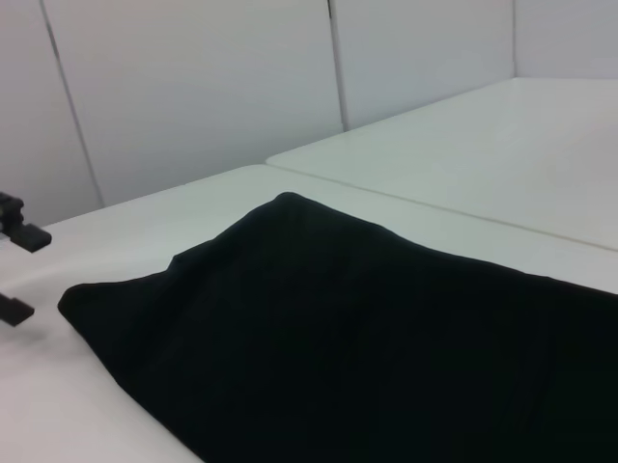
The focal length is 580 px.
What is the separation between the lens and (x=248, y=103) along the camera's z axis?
899mm

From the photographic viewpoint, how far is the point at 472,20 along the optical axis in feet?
3.423

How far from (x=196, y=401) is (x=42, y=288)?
272 millimetres

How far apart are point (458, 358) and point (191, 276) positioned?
24.5 cm

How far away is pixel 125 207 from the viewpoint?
0.737 metres

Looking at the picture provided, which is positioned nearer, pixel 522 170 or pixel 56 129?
pixel 522 170

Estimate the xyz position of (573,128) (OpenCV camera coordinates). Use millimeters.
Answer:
(335, -135, 765)

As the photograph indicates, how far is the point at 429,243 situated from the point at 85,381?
28.6cm

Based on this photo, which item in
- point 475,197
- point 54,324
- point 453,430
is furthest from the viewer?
point 475,197

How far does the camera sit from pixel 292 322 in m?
0.410

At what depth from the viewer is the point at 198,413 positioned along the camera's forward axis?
32.9 centimetres

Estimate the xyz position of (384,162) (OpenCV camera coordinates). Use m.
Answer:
(0.091, -0.092, 0.757)

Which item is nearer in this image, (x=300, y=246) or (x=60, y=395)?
(x=60, y=395)

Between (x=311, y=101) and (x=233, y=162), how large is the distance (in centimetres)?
16.2

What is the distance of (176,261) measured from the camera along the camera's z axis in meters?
0.533

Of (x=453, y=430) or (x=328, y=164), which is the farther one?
(x=328, y=164)

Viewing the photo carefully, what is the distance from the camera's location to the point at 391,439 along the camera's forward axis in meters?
0.289

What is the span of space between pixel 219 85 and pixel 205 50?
2.07 inches

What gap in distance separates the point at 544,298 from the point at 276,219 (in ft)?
0.906

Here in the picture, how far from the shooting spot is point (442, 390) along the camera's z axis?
317 millimetres

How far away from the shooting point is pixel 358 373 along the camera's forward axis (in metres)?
0.342

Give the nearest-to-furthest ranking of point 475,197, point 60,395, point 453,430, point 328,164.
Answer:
point 453,430
point 60,395
point 475,197
point 328,164

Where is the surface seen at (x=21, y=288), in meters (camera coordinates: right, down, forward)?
(-0.270, 0.052, 0.545)
